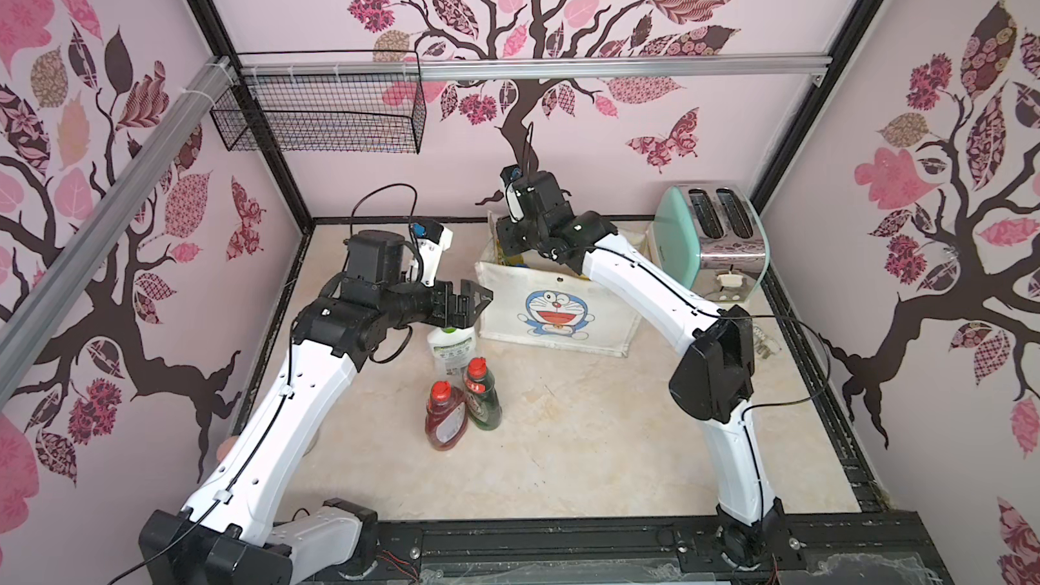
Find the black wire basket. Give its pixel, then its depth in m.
(370, 101), 0.972 m
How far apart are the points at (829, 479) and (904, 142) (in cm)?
60.1
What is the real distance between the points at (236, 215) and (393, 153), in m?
0.377
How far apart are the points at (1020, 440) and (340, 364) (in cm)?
88.1
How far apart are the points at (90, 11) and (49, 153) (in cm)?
21.3
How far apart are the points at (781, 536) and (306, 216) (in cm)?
123.0
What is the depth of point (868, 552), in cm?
75.3
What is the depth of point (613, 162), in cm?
117.9
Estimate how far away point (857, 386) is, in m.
0.917
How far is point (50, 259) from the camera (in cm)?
57.0
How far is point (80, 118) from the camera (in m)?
0.620
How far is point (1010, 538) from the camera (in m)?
0.641
